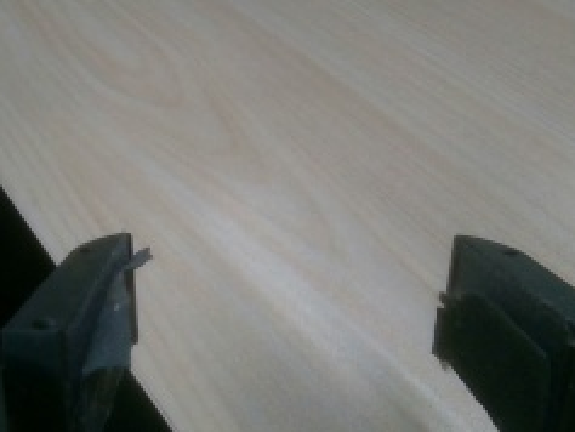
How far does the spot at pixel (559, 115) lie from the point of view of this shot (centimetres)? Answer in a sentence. The camera sees the spot at pixel (559, 115) at a depth of 17.2 centimetres.
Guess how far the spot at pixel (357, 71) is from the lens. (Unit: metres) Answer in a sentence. From the viewpoint of this photo, the spot at pixel (357, 71) is 0.185 metres away.
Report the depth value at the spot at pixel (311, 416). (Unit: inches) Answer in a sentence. From the viewpoint of this photo, the spot at pixel (311, 416) is 4.8 inches away.
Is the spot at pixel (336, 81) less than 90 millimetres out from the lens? no
